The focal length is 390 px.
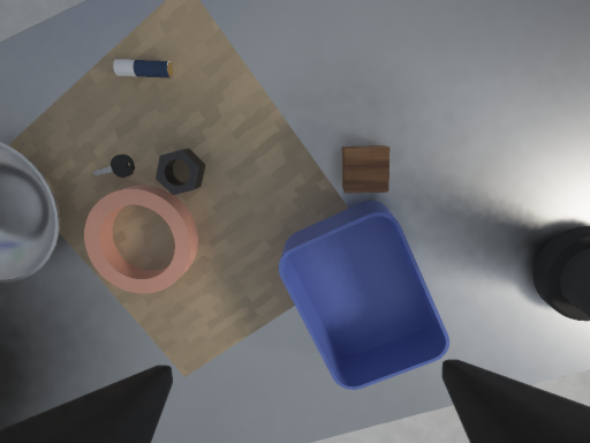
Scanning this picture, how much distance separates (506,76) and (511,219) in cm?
13.1

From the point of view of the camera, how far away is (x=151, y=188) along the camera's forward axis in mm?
378

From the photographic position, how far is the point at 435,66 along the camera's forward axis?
13.55 inches

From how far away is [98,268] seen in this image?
38.7cm

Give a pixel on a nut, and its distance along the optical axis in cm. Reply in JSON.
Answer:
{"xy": [169, 177], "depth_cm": 37.3}

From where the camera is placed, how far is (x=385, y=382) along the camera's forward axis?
1.386 feet

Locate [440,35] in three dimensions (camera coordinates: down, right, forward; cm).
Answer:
(-16.3, 12.7, 33.8)

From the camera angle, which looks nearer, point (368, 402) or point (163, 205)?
point (163, 205)

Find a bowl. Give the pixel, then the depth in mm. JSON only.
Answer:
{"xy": [24, 216], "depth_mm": 401}

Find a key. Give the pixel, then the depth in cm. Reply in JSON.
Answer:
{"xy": [119, 166], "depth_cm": 38.2}

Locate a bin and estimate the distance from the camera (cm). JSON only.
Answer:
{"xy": [362, 297], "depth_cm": 39.7}

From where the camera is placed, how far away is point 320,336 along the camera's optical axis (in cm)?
37.7

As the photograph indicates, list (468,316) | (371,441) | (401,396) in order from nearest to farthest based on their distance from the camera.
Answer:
(468,316) → (401,396) → (371,441)

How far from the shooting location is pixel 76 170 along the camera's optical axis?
15.34 inches

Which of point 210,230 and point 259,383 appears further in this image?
point 259,383

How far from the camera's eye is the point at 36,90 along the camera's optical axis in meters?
0.374

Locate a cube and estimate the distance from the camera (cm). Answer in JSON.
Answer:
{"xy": [365, 169], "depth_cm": 33.2}

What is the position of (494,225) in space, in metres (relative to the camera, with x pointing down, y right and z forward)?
(0.004, 0.193, 0.374)

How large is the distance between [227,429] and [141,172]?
308mm

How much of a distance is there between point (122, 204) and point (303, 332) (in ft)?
0.738

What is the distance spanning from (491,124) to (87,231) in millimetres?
396

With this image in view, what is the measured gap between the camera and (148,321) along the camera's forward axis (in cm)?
42.5

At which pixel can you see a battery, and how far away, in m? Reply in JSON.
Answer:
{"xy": [143, 68], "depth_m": 0.348}
